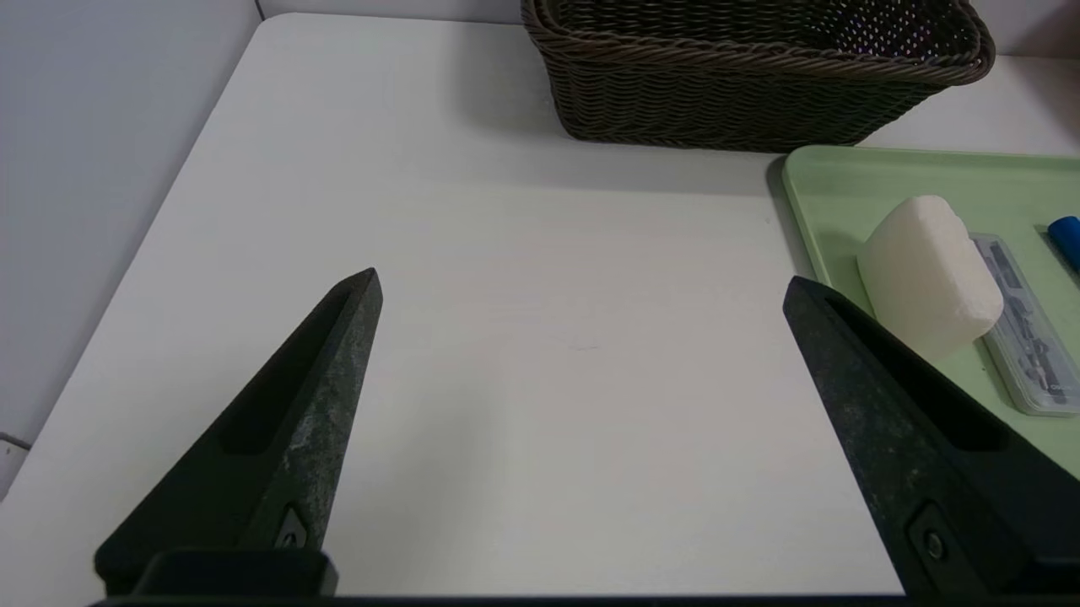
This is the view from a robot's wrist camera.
If air were blown at the green tray at (x=1010, y=192) from the photo's middle outward, which way would the green tray at (x=1010, y=192) be pushed, left or right? Return JSON. -> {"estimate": "right"}
From which side should air be blown at the dark brown basket at (x=729, y=74) to move it toward the photo's middle, left or right? Return JSON. -> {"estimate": "right"}
Splitting the image down the middle, would the left piece hold less or more of the green tray at (x=1010, y=192) than the right piece? Return JSON. -> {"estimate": "less"}
